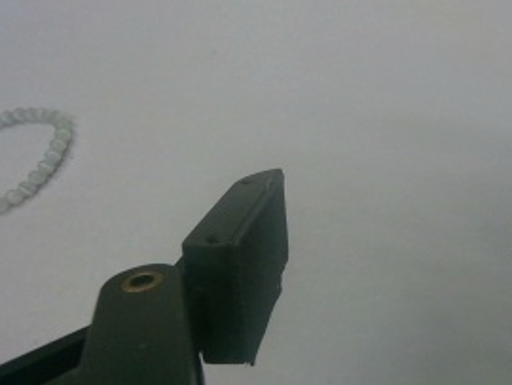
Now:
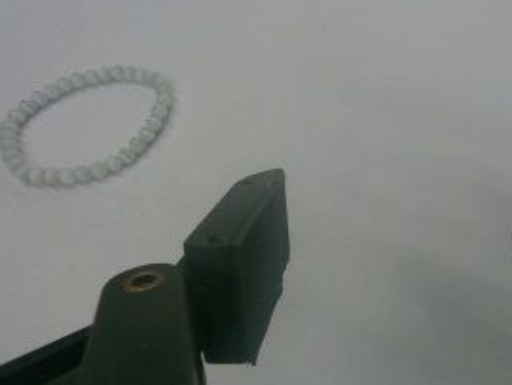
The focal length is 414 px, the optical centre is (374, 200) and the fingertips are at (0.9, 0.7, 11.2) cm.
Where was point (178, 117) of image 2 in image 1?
[78, 148]
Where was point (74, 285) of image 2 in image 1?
out of view
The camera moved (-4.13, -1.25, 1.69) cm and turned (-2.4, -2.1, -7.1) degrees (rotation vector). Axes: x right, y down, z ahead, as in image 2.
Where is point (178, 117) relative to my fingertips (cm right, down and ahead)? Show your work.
Match in image 1: (78, 148)
Lens distortion: small
Without the rotation = (78, 148) rotated by (2.4, 2.1, 7.1) degrees = (108, 97)
Shift in x = 108 - 178 = -70 px
Pixels from centre = 108 - 374 = -266 px
Depth = (focal length * move right - pixels from centre * move ahead) / shift = (414 * (-4.13) - (-266) * 1.69) / (-70) = (-1709.82 - (-449.54)) / (-70) = -1260.28 / (-70) = 18.0 cm
Right of the camera = (x - centre x) * depth / focal length = (178 - 374) * 18.0 / 414 = -8.5 cm
Down from the camera = (y - centre y) * depth / focal length = (117 - 200) * 18.0 / 414 = -3.6 cm
Offset = (right, down, depth) - fingertips = (-8.5, -3.6, 18.0) - (0.9, 0.7, 11.2) = (-9.4, -4.3, 6.8) cm
Would the fingertips close on that exact spot? no
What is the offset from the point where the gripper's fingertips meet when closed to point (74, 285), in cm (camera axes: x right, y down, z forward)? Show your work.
Match in image 1: out of view, so can't triangulate
Estimated depth: about 13.9 cm
Right of the camera = (x - centre x) * depth / focal length = (74 - 374) * 13.9 / 414 = -10.1 cm
Down from the camera = (y - centre y) * depth / focal length = (285 - 200) * 13.9 / 414 = 2.9 cm
Offset = (right, down, depth) - fingertips = (-10.1, 2.9, 13.9) - (0.9, 0.7, 11.2) = (-11.0, 2.2, 2.7) cm
Would the fingertips close on that exact spot? no
